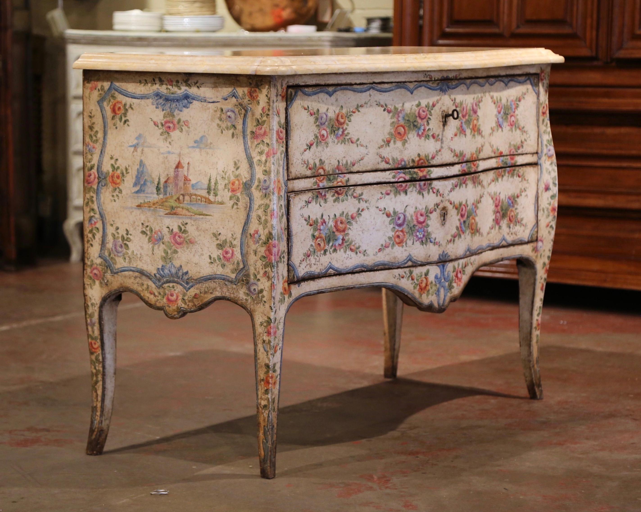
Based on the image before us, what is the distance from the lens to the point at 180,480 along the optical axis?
3846 millimetres

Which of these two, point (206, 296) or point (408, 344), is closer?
point (206, 296)

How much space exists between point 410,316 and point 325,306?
0.47 meters

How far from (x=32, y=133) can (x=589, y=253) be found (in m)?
2.94

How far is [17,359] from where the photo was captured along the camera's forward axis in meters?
5.61

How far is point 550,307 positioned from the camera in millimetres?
6972

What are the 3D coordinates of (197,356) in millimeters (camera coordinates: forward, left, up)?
(5669, 399, -327)

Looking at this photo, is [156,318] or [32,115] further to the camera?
[32,115]

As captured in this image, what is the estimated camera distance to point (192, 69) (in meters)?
3.59

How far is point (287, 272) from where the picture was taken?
12.0 ft

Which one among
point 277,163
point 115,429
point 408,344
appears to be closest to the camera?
point 277,163

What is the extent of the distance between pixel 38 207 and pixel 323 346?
12.4 feet

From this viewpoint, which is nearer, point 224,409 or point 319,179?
point 319,179

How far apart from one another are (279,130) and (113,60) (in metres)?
0.44

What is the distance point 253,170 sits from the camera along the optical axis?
3.59 metres

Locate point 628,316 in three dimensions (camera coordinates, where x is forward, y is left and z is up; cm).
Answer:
(674, -118, -23)

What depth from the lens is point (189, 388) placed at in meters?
5.06

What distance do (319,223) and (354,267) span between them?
0.18 metres

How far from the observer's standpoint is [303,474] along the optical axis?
3.92 metres

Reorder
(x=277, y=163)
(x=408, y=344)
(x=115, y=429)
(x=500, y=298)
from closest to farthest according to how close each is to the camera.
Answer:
(x=277, y=163), (x=115, y=429), (x=408, y=344), (x=500, y=298)

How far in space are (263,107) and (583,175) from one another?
3.40 m

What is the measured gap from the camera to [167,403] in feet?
15.8

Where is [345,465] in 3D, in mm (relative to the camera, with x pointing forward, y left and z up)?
(4023, -58, -481)
